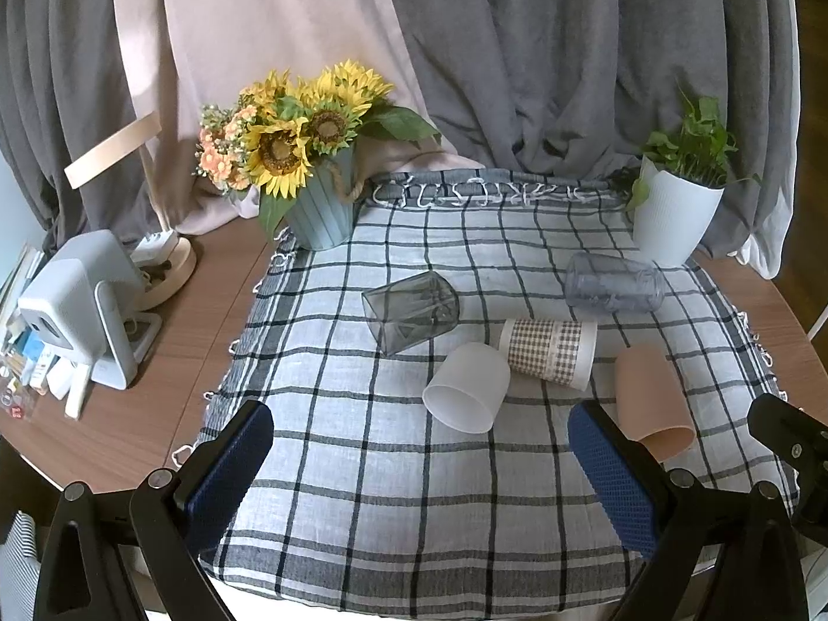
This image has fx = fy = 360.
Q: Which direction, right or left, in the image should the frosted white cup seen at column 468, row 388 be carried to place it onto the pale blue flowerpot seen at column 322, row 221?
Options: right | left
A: left
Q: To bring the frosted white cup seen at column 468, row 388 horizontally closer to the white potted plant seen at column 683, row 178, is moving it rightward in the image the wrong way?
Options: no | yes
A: no
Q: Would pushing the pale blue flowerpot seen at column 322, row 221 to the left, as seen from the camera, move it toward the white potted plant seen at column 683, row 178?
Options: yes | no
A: no
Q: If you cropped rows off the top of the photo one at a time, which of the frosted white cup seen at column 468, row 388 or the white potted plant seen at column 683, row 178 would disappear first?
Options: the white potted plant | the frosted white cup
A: the white potted plant
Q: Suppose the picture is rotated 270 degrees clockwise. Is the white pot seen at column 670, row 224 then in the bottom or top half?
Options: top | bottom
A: top
